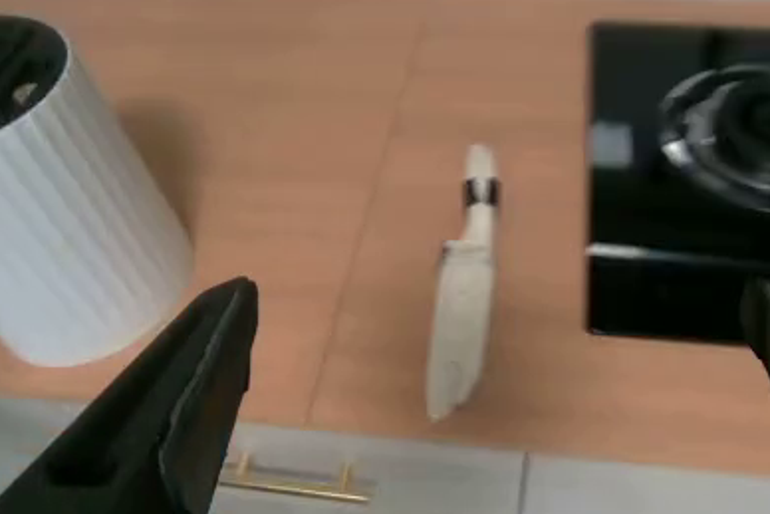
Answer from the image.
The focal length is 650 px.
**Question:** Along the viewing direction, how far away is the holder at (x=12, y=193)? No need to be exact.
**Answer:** 37cm.

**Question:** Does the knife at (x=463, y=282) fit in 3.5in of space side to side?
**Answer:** yes

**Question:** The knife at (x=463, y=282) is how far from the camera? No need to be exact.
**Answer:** I'd estimate 48cm.

